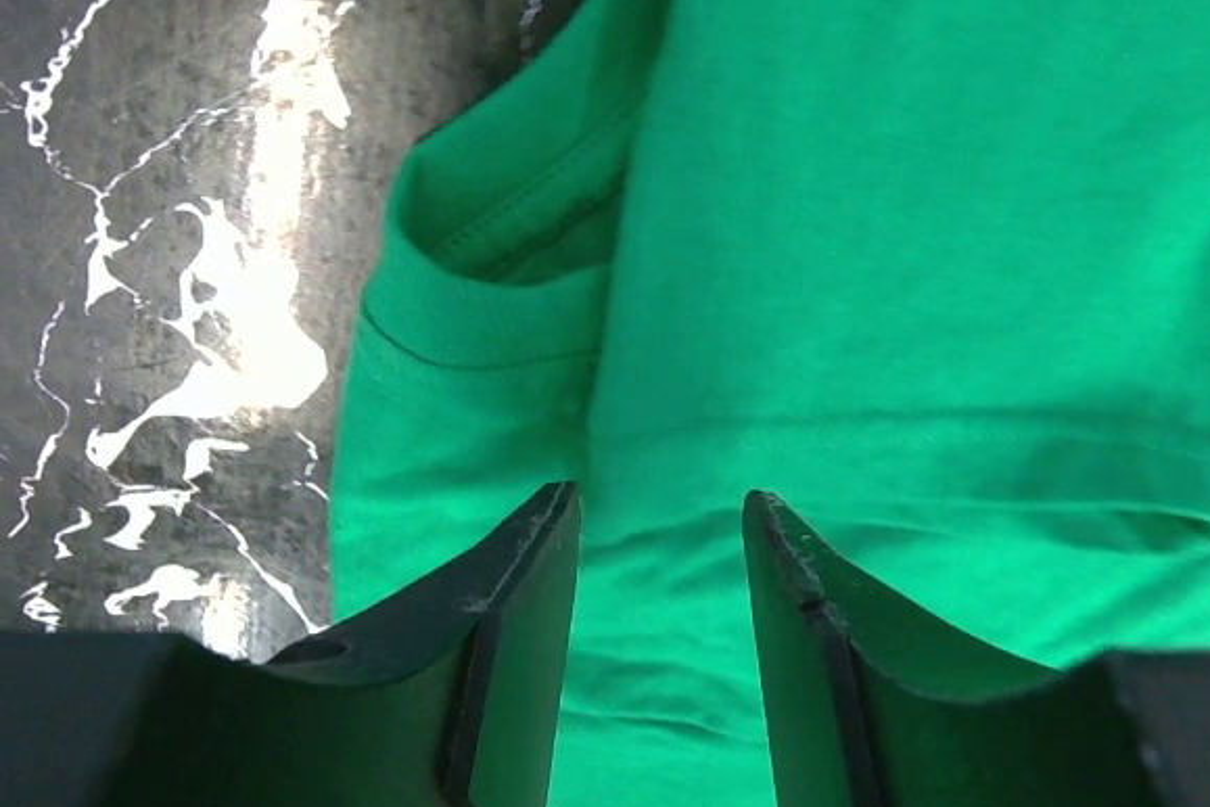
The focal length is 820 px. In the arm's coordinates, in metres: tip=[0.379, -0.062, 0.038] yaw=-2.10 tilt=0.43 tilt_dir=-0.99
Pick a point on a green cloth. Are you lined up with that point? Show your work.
Green cloth: at (912, 216)
Spot straight below the gripper: (647, 469)
Error right in the image ≈ 0.049 m
Error up in the image ≈ 0.049 m
Image right, in the arm's axes = (cos(yaw), sin(yaw)) = (cos(-2.10), sin(-2.10)) = (-0.505, -0.863)
Image up, in the arm's axes = (-sin(yaw), cos(yaw)) = (0.863, -0.505)
Move = error right · image right + error up · image up = 0.049 · (-0.505, -0.863) + 0.049 · (0.863, -0.505) = (0.018, -0.067) m
New position = tip + move = (0.379, -0.062) + (0.018, -0.067) = (0.397, -0.129) m
Length of the move = √(0.018² + (-0.067)²) = 0.069 m
Lined up (within 0.02 m)? 0.069 ≥ 0.02, so no
